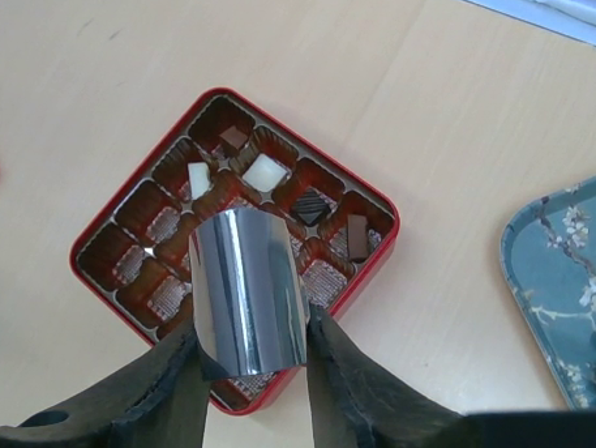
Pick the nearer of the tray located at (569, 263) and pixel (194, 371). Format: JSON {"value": "pixel (194, 371)"}
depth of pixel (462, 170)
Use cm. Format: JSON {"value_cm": 41.9}
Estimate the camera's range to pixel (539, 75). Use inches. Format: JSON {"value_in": 17.2}
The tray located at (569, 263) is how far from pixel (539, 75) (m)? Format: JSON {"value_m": 0.160}
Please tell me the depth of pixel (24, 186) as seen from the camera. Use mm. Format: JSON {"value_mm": 462}
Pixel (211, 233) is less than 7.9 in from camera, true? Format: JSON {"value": true}
